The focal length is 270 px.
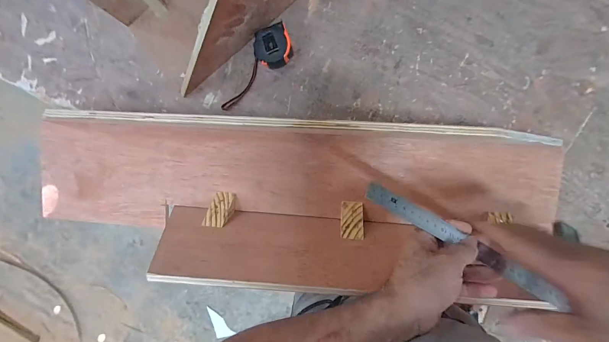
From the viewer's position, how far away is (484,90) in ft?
1.56

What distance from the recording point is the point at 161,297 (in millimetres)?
1377

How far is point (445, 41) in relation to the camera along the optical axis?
472 millimetres

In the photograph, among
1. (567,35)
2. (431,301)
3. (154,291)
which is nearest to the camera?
(431,301)

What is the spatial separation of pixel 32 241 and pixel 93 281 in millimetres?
351

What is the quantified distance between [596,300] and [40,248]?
1925 millimetres

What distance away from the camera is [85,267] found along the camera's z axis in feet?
4.59

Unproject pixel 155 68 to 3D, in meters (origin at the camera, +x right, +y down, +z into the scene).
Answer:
(-0.286, -0.197, 0.525)

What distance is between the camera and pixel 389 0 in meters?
0.48

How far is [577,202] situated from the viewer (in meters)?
0.47

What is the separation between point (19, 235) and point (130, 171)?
143.7cm

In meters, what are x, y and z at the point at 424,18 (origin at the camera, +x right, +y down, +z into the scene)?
(0.206, -0.262, 0.472)

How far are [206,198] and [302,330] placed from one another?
33.7 cm

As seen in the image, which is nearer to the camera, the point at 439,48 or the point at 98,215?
the point at 439,48

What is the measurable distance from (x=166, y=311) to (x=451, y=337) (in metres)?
1.50

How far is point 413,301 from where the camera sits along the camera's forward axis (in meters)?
0.26

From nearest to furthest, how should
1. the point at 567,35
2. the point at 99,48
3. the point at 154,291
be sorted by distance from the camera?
the point at 567,35 < the point at 99,48 < the point at 154,291

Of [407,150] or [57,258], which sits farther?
[57,258]

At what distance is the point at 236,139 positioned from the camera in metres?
0.51

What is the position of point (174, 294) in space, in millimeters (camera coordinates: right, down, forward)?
(-654, 622, 1383)

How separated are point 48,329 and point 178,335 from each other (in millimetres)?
695

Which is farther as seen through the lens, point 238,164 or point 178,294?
point 178,294

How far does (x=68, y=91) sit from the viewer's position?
0.55 m
